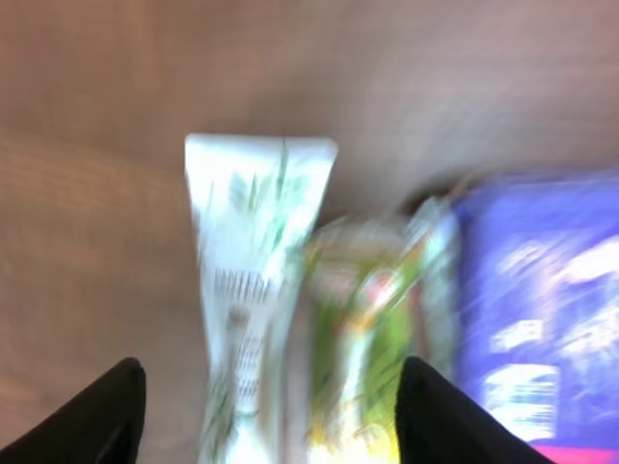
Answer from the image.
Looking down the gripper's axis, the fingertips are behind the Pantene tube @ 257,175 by 0.137 meters.
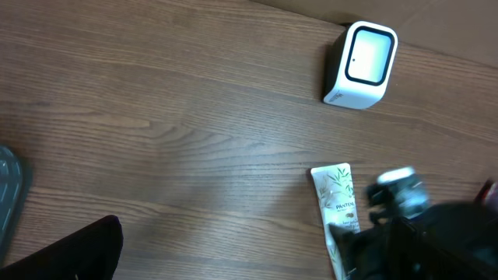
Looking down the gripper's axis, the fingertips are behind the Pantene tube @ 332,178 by 0.295 meters.
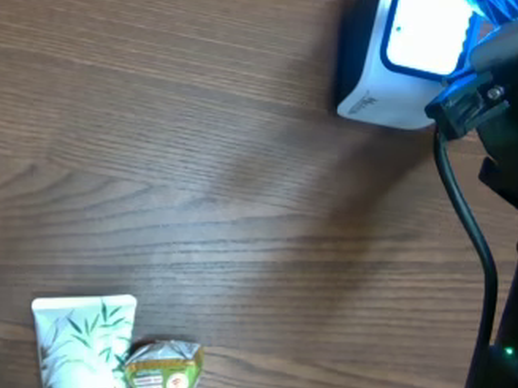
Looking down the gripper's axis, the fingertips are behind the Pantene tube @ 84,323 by 0.227 meters.
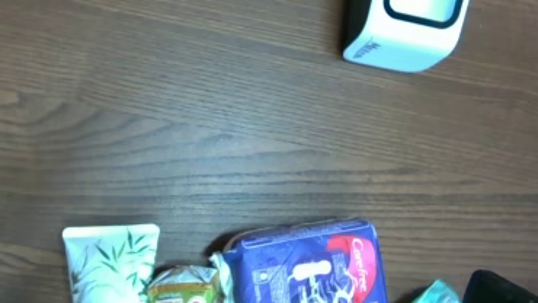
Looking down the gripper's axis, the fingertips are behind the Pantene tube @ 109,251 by 0.225 meters.
